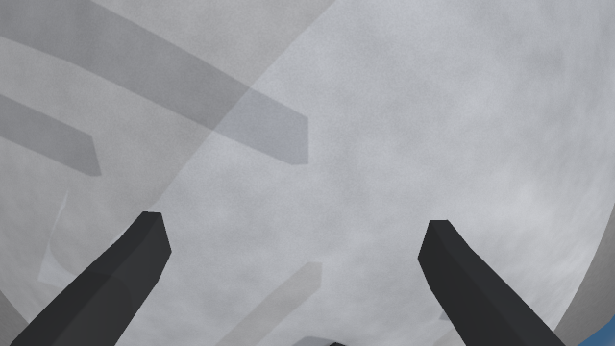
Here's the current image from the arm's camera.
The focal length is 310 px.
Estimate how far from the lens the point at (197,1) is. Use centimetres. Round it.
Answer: 10 centimetres
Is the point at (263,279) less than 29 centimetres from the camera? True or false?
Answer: True
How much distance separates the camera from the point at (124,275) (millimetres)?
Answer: 78 millimetres
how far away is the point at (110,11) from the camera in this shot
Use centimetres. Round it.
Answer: 9 centimetres
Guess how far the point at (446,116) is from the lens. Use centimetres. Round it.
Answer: 13 centimetres
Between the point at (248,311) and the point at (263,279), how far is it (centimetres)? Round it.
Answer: 3 centimetres
